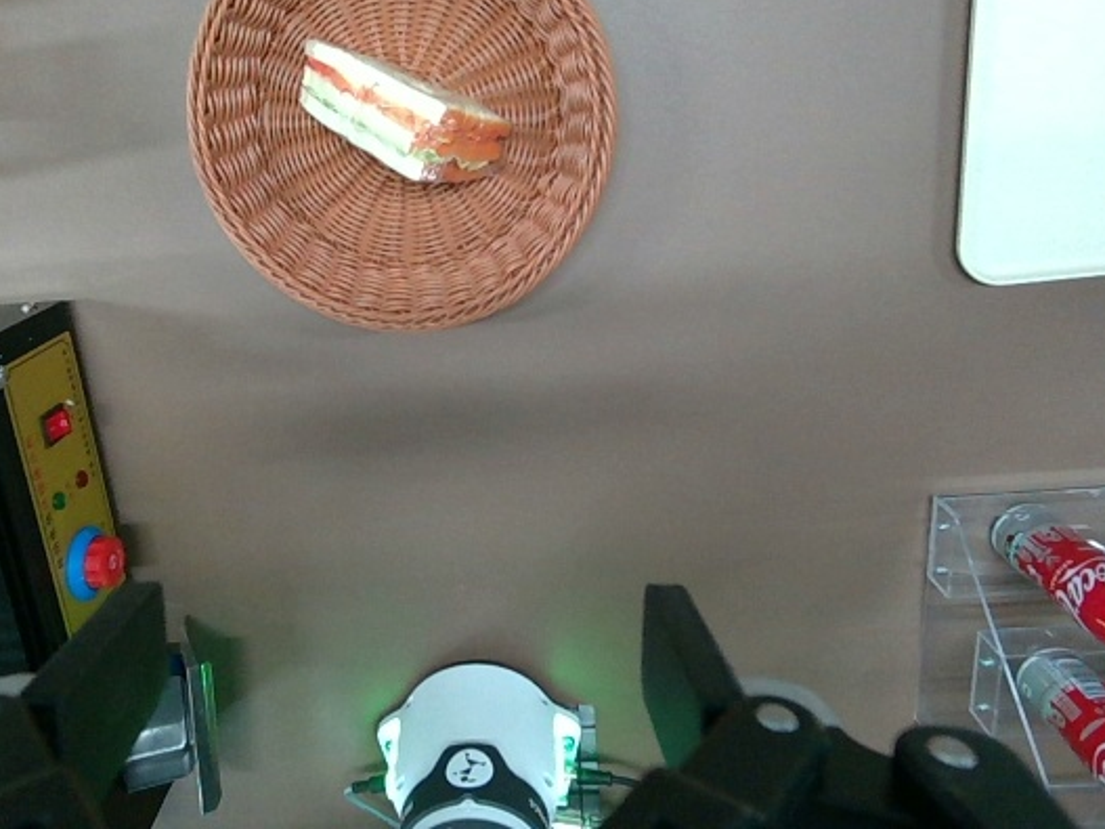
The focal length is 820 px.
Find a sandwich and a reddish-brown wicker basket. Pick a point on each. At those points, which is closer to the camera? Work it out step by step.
Sandwich: pixel (403, 116), depth ~ 49.2 cm
Reddish-brown wicker basket: pixel (277, 219), depth ~ 60.8 cm
Compare the depths: 49.2 < 60.8
Answer: sandwich
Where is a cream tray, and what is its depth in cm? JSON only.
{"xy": [1053, 93], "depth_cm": 57.6}
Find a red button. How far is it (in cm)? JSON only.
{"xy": [57, 424], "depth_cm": 61.7}
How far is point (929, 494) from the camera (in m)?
0.673
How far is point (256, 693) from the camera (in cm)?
76.0
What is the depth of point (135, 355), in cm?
66.6
